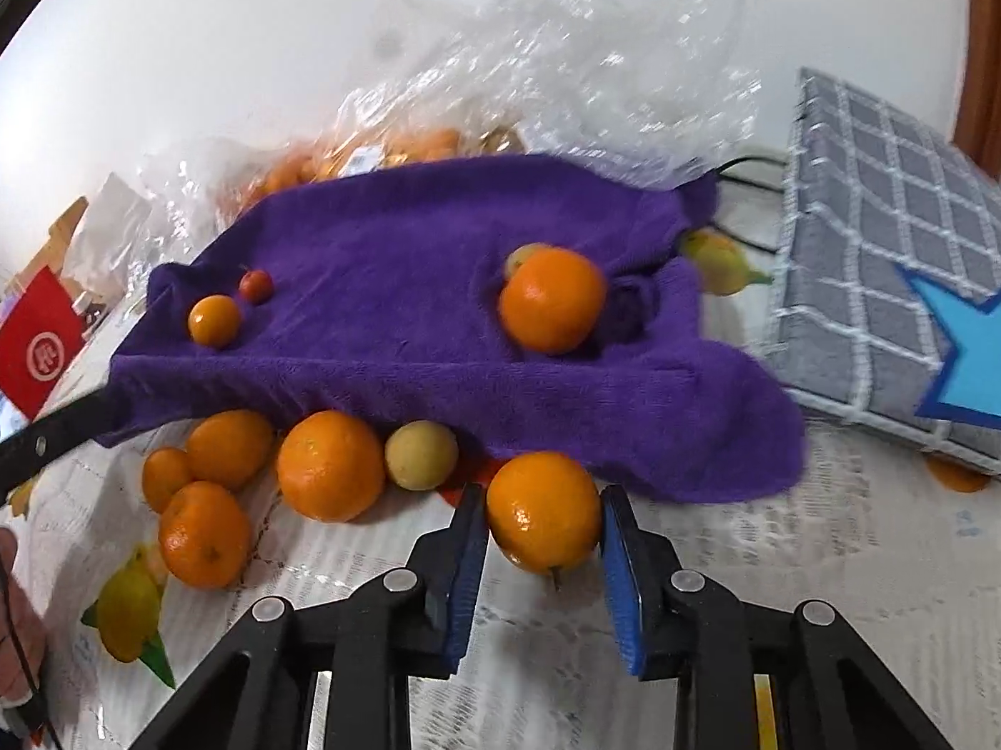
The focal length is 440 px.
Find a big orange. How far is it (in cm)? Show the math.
Pixel: (554, 300)
Endpoints: (502, 289), (601, 311)
Span in pixels = √((601 − 502)² + (311 − 289)²) = 101 px
Real span ≈ 3.9 cm
Distance = focal length × real span / span in pixels = 440 × 3.9 / 101 = 17.0 cm
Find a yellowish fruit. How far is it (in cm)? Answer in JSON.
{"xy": [421, 455], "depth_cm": 13.7}
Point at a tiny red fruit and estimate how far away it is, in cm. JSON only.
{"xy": [255, 286], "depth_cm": 23.3}
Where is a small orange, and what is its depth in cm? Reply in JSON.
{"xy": [214, 321], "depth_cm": 19.9}
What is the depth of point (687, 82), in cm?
21.8
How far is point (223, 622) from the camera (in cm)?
11.3
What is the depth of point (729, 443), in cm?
12.2
